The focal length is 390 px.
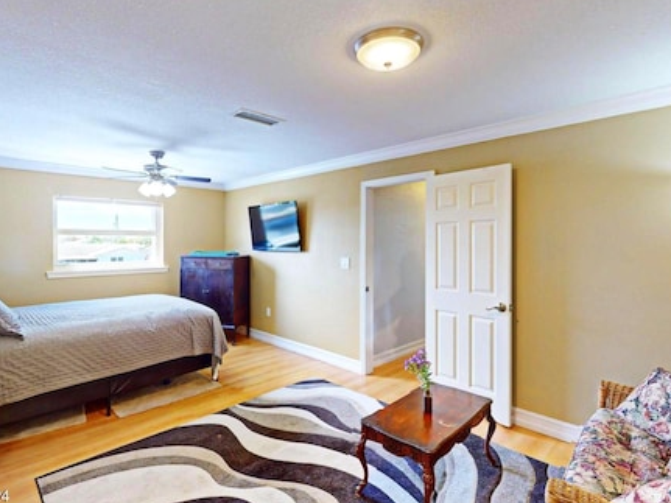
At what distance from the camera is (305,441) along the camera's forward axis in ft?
8.96

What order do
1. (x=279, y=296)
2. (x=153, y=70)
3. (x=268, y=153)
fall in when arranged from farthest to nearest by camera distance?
(x=279, y=296)
(x=268, y=153)
(x=153, y=70)

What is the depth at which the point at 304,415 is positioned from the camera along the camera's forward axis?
3.13m

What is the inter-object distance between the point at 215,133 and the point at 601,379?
346 cm

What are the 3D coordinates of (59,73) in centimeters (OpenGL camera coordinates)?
(-156, 100, -209)

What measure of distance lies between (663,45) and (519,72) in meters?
0.62

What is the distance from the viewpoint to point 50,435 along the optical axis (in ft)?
9.00

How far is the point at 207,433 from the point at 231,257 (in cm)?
279

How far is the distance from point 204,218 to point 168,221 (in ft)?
1.78

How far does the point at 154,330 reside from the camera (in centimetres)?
336

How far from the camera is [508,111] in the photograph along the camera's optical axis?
2.78 meters

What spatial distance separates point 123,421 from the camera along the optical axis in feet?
9.78

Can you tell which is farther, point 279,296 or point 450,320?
point 279,296

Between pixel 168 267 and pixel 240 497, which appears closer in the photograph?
pixel 240 497

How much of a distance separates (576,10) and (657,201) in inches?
60.5

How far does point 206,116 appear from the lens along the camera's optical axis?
2.82m

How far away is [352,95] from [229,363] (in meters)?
3.28

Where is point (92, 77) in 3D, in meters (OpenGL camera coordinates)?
(-1.40, 1.00, -2.14)

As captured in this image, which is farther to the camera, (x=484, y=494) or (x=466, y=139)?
(x=466, y=139)

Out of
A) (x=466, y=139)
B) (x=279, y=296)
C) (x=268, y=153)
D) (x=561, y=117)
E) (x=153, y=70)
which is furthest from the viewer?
(x=279, y=296)

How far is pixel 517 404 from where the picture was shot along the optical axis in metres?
3.10

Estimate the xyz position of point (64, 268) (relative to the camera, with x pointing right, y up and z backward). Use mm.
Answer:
(-3350, -208, -4626)

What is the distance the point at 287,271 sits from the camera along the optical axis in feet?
16.7
